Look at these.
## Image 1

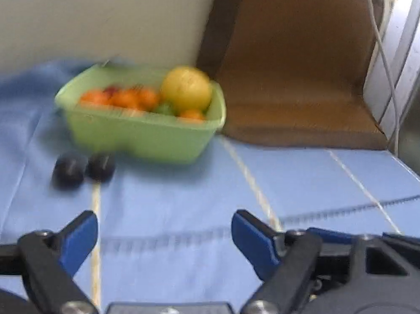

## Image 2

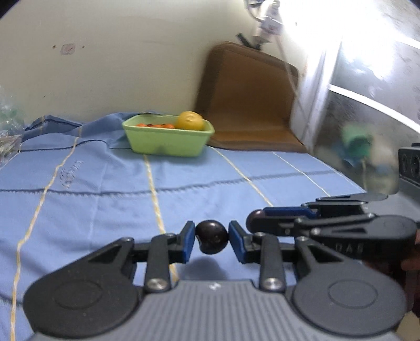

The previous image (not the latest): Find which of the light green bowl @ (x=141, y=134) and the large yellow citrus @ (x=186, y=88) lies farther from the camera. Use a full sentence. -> Of the light green bowl @ (x=141, y=134) and the large yellow citrus @ (x=186, y=88), the one with the larger depth is the large yellow citrus.
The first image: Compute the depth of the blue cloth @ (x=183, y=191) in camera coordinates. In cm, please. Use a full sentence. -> The distance from the camera to the blue cloth @ (x=183, y=191) is 28.2cm.
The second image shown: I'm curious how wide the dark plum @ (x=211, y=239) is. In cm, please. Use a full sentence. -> Edge to edge, the dark plum @ (x=211, y=239) spans 2.2cm.
